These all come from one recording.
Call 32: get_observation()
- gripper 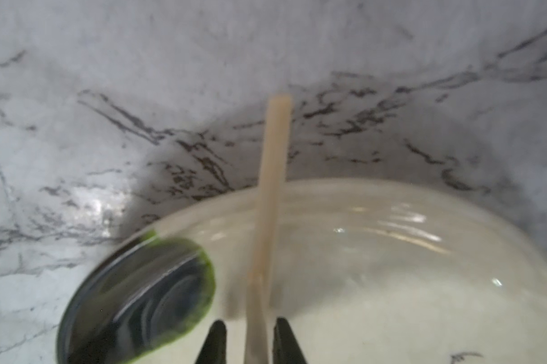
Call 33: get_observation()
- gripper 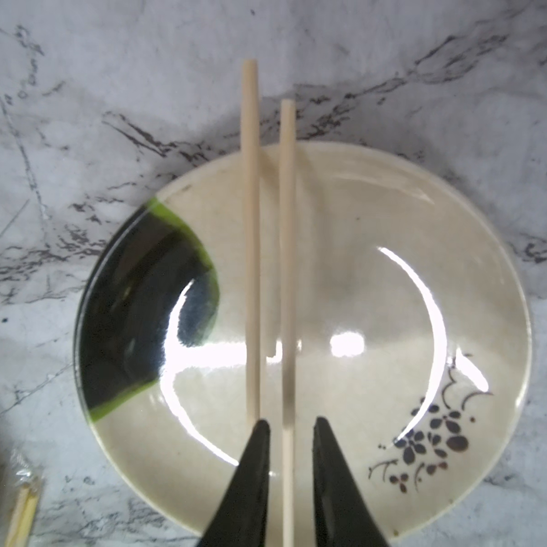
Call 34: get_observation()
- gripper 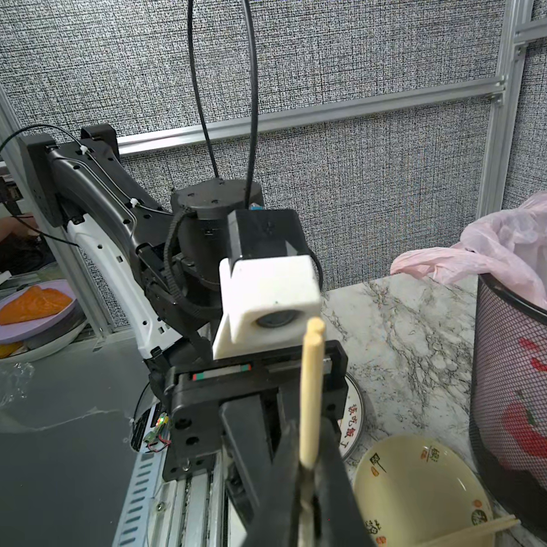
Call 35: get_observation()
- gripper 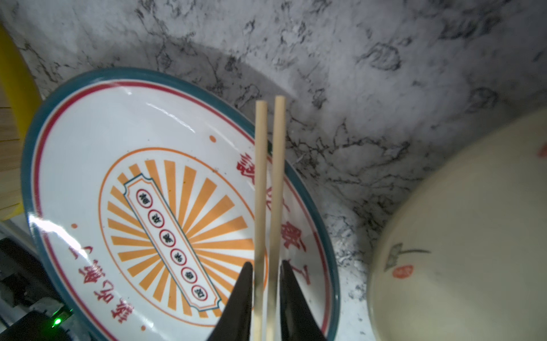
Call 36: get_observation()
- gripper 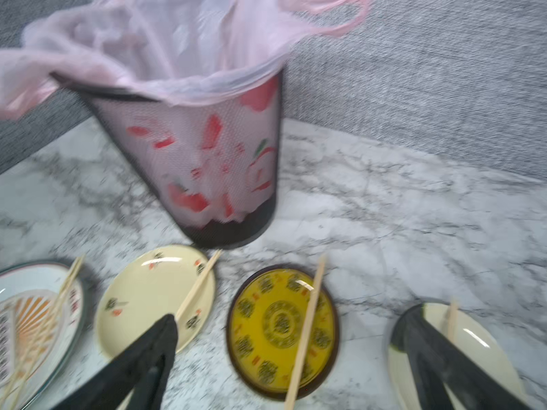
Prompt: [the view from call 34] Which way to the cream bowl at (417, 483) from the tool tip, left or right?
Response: Right.

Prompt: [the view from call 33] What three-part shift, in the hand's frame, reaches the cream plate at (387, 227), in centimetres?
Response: Right: 3.1 centimeters, up: 5.3 centimeters, forward: 3.4 centimeters.

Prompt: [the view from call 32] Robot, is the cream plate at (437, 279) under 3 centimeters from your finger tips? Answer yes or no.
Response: No.

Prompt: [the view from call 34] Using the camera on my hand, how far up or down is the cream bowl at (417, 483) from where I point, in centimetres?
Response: Down: 31.5 centimeters.

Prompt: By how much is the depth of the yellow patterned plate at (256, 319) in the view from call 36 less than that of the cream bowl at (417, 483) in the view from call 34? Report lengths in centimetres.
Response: 6.4 centimeters.

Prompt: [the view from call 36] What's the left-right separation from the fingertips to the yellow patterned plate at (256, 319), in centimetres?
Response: Left: 5.2 centimeters.

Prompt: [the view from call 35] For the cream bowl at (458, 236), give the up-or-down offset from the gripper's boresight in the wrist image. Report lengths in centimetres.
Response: Up: 2.4 centimeters.

